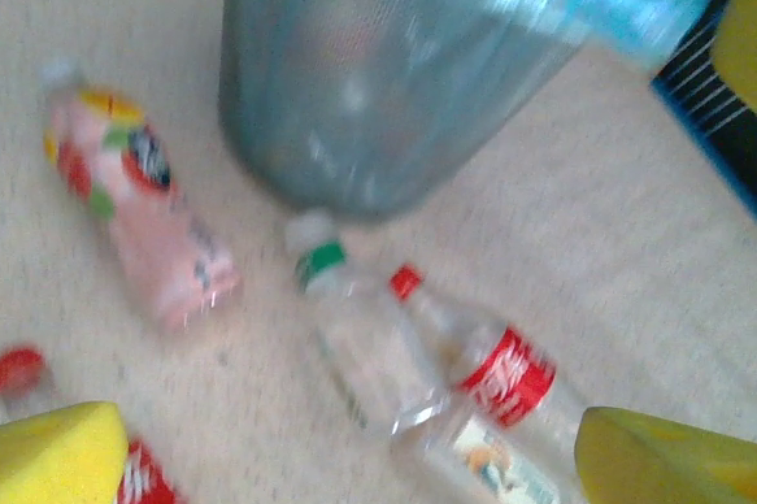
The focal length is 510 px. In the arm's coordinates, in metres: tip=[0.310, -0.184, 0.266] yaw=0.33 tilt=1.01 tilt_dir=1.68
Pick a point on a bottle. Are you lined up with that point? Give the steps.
Bottle: at (391, 386)
Spot straight below the gripper: (209, 491)
Gap right in the image ≈ 0.097 m
Gap up in the image ≈ 0.060 m
Image right, in the arm's axes = (cos(yaw), sin(yaw)) = (cos(0.33), sin(0.33)) = (0.946, 0.324)
Image up, in the arm's axes = (-sin(yaw), cos(yaw)) = (-0.324, 0.946)
Move = gap right · image right + gap up · image up = 0.097 · (0.946, 0.324) + 0.060 · (-0.324, 0.946) = (0.072, 0.088) m
New position = tip + move = (0.310, -0.184) + (0.072, 0.088) = (0.382, -0.096) m
Distance to move = √(0.072² + 0.088²) = 0.114 m
Lined up (within 0.02 m)? 0.114 ≥ 0.02, so no
